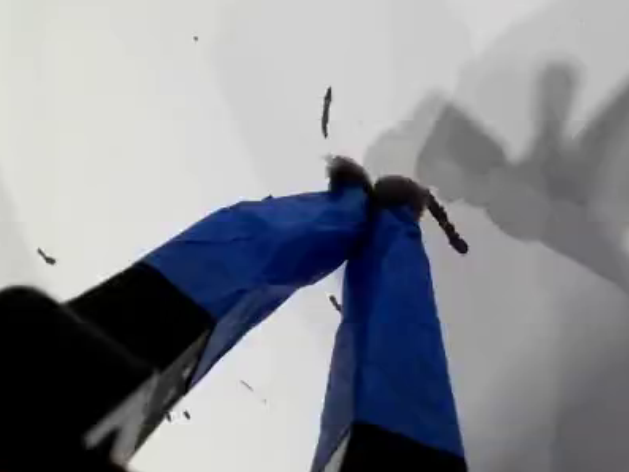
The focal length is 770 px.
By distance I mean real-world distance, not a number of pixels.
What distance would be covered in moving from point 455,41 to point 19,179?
0.620 feet

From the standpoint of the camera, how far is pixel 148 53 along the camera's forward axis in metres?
0.243

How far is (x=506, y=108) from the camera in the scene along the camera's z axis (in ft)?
0.564

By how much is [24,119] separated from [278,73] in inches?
4.88

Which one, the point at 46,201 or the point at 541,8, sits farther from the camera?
the point at 46,201

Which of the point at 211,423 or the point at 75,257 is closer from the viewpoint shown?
the point at 211,423

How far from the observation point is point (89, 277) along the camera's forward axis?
11.20 inches

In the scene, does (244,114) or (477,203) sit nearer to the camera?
(477,203)

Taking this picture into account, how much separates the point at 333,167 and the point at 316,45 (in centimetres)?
3.1

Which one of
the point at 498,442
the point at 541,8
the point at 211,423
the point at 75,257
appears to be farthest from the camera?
the point at 75,257

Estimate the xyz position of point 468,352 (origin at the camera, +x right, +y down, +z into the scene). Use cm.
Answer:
(3.8, 2.9, 18.8)

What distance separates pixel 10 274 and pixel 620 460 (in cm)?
24.3

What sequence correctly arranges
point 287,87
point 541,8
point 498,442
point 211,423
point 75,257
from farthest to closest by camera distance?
1. point 75,257
2. point 211,423
3. point 287,87
4. point 498,442
5. point 541,8

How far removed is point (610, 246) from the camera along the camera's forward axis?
161 mm

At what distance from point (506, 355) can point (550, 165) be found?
0.152 feet

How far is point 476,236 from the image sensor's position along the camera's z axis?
18.1cm

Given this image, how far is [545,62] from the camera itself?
0.539 ft

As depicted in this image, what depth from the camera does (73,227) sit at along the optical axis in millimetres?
284

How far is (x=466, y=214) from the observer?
0.182 m

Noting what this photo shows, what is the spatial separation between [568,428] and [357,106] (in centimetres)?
9.3

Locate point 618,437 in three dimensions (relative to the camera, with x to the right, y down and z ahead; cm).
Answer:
(6.7, 4.4, 16.6)

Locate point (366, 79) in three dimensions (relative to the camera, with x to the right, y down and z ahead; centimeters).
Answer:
(1.3, -3.9, 19.4)

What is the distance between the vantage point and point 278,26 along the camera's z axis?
0.688ft
